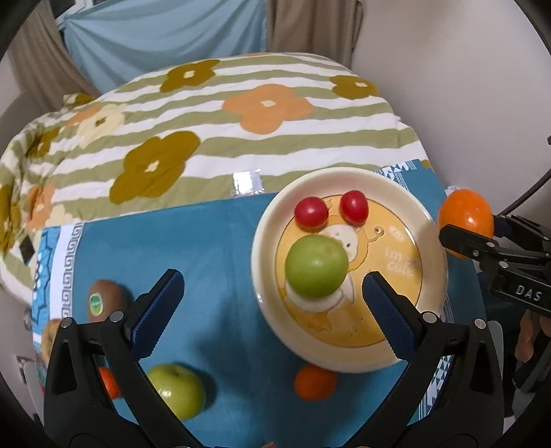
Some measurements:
[request] i need the depth for the point at (451, 237)
(Unit: meters) Answer in a sentence.
[reply] The point at (451, 237) sits about 0.121 m away.
[request] Camera-to-point at (201, 278) range? (Unit: meters) Answer in a sentence.
[reply] It's about 0.192 m away.
[request] From the camera, how far is the point at (403, 206)? (Unit: meters) Answer in a sentence.
[reply] The point at (403, 206) sits about 0.212 m away.
[request] Tell me the distance from the camera to the point at (199, 192). (Unit: meters) Answer in a sentence.
[reply] That's 0.455 m.
[request] Where along the depth axis is the point at (174, 323), counting from the camera? (Unit: meters) Tell me briefly.
[reply] About 0.167 m from the camera.
